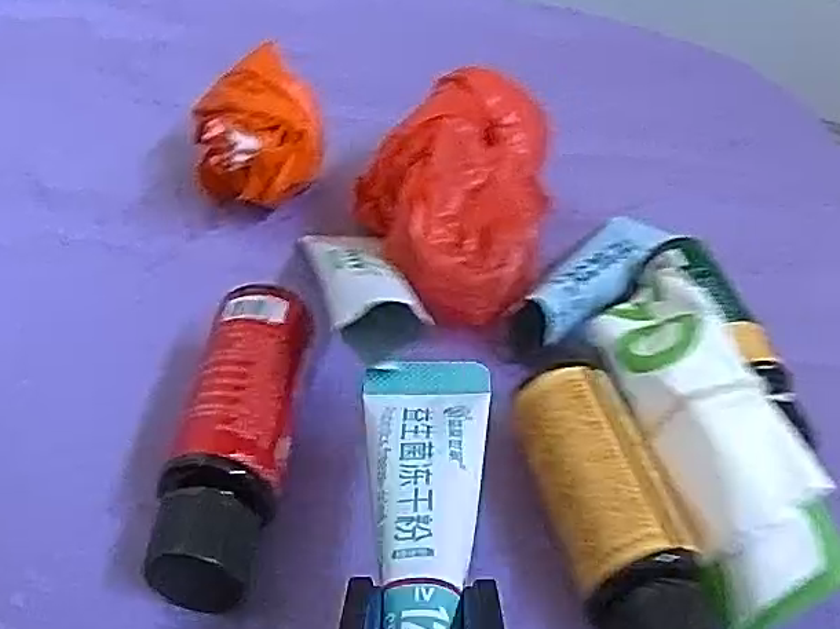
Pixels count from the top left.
Q1. An arrow drawn on the photo from the teal tube at (423, 530) to the red bottle at (234, 434) points which way horizontally, right or left? Return JSON.
A1. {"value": "left"}

Q2. If the arm swaps the places of the teal tube at (423, 530) and the red bottle at (234, 434), which way does the teal tube at (423, 530) travel in the image, left or right? Return JSON.
A2. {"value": "left"}

Q3. In standard image coordinates, where y grows downward, which of the teal tube at (423, 530) or the red bottle at (234, 434) has the smaller y value? Return JSON.
A3. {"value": "the red bottle"}

